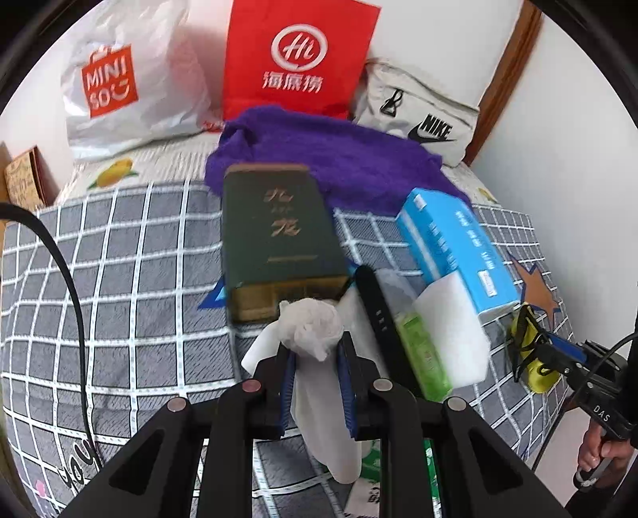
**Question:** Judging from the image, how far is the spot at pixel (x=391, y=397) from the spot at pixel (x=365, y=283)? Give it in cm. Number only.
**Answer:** 11.4

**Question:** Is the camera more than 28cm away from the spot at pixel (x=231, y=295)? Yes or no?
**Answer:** no

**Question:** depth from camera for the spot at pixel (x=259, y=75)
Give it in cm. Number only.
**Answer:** 28.2

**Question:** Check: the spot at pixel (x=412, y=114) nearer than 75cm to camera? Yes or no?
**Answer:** yes

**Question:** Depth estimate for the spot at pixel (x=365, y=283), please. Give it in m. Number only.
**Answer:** 0.176

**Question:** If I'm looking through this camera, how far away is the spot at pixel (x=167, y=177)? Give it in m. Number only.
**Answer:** 0.247

